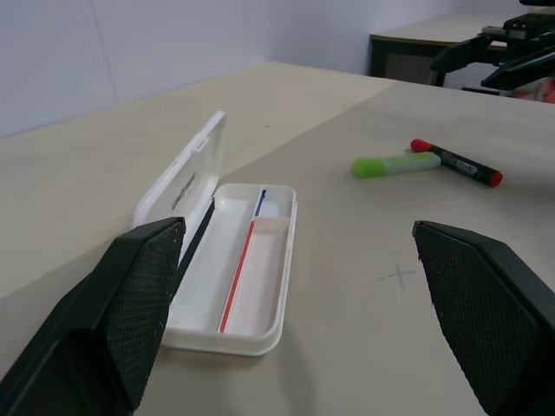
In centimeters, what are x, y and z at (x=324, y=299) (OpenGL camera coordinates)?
(3.4, -6.4, -24.2)

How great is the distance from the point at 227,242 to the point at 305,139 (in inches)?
9.88

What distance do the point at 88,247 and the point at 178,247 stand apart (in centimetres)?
24.5

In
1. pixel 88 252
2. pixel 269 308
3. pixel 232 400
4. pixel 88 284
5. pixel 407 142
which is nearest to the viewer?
pixel 88 284

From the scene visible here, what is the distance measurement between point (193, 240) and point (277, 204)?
0.096 meters

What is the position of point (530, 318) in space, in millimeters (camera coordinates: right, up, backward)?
(44, -19, -59)

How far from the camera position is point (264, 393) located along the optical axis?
0.620 ft

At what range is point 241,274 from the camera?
26.6 cm

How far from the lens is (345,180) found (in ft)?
1.281

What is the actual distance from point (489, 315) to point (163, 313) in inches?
2.85

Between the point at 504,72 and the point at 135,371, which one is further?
the point at 504,72

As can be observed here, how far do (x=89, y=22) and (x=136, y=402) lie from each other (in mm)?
721

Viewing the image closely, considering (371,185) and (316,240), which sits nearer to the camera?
(316,240)

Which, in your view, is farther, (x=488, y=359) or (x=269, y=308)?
(x=269, y=308)

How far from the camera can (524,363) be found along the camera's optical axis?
6.0cm

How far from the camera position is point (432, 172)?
0.407 meters

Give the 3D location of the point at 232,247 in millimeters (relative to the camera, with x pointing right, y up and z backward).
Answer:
(-37, -33, -296)

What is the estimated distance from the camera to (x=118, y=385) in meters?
0.063

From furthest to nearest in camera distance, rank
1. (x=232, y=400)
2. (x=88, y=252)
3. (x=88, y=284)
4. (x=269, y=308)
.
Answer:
1. (x=88, y=252)
2. (x=269, y=308)
3. (x=232, y=400)
4. (x=88, y=284)

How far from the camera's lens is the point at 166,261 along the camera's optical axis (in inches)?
3.48

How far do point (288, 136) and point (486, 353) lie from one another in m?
0.462

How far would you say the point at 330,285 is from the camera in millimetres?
254

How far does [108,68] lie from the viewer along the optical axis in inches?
25.88
